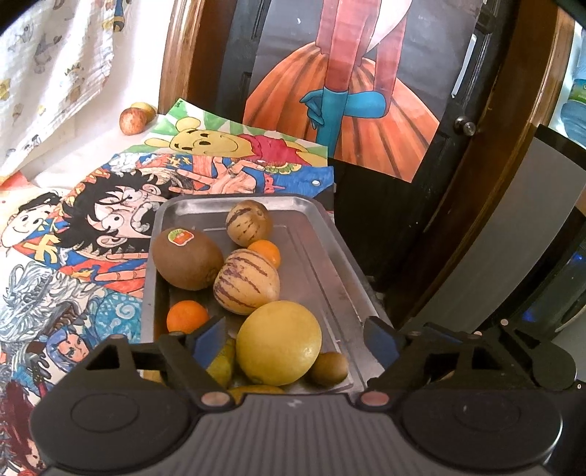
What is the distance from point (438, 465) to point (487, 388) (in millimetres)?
28

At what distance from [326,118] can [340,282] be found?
637mm

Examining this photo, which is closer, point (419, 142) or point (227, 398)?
point (227, 398)

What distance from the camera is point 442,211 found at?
84.9cm

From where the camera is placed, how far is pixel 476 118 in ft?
2.182

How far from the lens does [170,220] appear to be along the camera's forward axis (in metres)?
0.282

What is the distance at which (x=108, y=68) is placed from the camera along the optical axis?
1.073 feet

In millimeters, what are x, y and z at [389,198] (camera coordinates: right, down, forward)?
(330, -195, 897)

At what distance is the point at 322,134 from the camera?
30.30 inches

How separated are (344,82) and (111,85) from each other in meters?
0.605

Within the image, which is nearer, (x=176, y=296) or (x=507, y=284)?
(x=176, y=296)

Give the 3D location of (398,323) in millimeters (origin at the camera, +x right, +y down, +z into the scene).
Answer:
(401, 267, 977)

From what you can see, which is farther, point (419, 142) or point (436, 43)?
point (419, 142)

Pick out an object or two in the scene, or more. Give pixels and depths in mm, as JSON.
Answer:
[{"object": "small kiwi", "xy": [330, 368], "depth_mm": 173}, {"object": "metal tray", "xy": [322, 256], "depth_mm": 291}, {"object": "poster", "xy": [348, 110], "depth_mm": 713}, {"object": "big yellow fruit", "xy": [278, 342], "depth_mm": 158}, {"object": "stickered kiwi", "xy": [187, 258], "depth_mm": 199}]

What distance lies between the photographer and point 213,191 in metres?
0.345

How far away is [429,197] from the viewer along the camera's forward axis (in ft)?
2.886

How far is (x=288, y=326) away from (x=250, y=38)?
78.5 centimetres

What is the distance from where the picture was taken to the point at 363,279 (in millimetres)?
259
